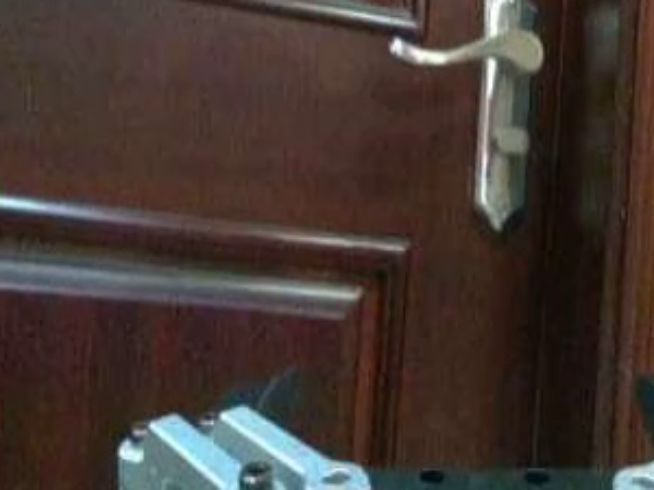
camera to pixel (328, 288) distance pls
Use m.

0.543 metres, roughly.

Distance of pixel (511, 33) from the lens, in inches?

Pixel (511, 33) sits about 19.8 inches away.

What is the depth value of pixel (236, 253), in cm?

Looks like 53.4 centimetres.

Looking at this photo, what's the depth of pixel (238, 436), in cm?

The depth is 16.2 centimetres.

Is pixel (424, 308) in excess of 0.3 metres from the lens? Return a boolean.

true

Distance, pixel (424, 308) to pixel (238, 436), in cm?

39.8 centimetres

